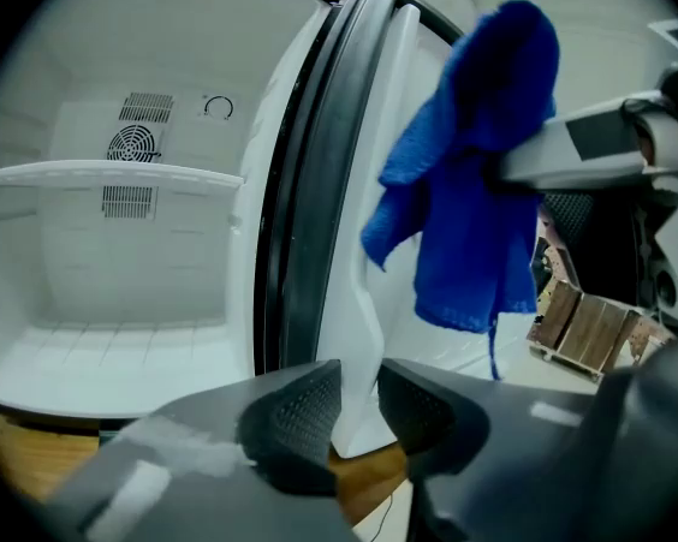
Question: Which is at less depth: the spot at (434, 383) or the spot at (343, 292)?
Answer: The spot at (434, 383)

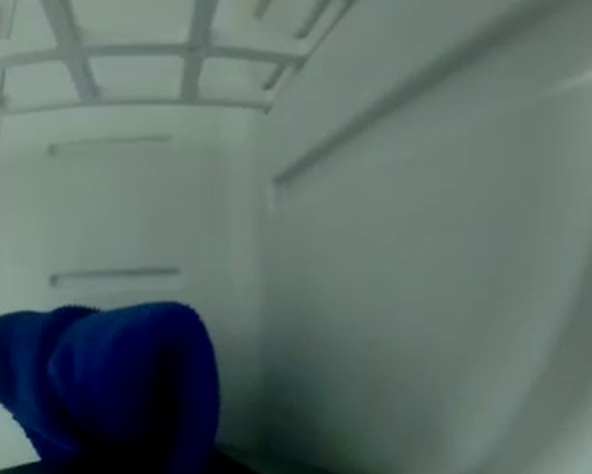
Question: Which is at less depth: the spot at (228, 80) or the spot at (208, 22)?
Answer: The spot at (208, 22)

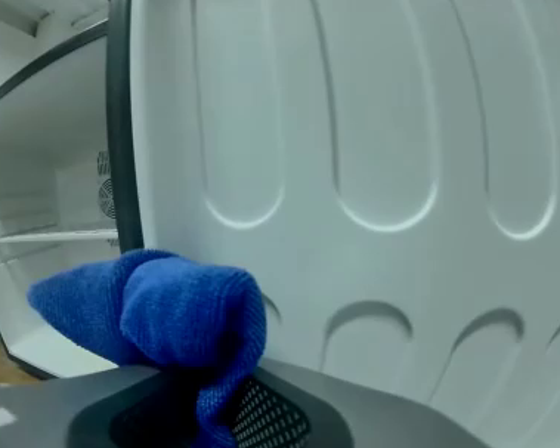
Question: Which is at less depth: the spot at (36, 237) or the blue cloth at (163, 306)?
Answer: The blue cloth at (163, 306)

